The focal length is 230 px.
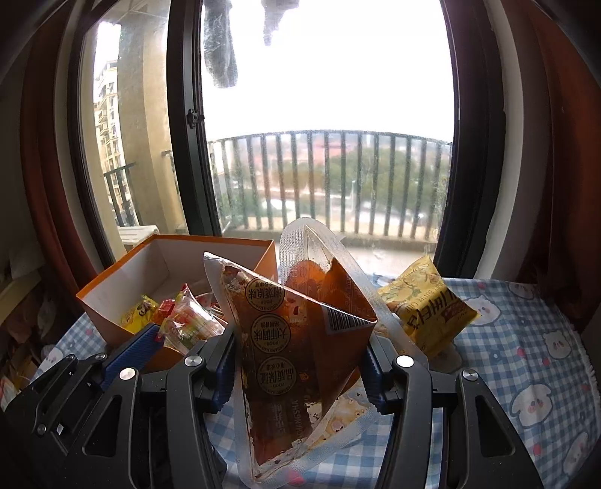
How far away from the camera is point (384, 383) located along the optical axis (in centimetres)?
6.8

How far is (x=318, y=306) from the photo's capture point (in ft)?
0.294

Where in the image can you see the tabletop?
(526, 339)

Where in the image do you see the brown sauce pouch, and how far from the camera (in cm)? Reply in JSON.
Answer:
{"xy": [293, 327], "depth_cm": 8.8}

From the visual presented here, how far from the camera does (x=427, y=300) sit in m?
0.268

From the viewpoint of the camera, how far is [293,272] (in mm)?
110

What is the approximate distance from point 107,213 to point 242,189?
3.129 feet

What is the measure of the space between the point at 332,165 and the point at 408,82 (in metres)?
0.312

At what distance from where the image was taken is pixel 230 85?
1.615 ft

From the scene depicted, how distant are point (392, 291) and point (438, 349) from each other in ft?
0.365

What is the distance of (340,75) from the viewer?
434mm

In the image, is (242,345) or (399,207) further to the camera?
(399,207)

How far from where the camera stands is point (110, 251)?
0.979 m

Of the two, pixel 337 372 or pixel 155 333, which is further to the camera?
pixel 155 333

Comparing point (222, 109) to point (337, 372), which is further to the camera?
point (222, 109)

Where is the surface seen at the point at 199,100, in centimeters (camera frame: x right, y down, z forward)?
(-29.0, -45.9, 51.5)

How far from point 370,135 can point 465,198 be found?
29.6 centimetres

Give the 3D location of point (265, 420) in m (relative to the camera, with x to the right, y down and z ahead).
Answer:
(-0.015, 0.070, 0.081)

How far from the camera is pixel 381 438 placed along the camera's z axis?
0.625ft
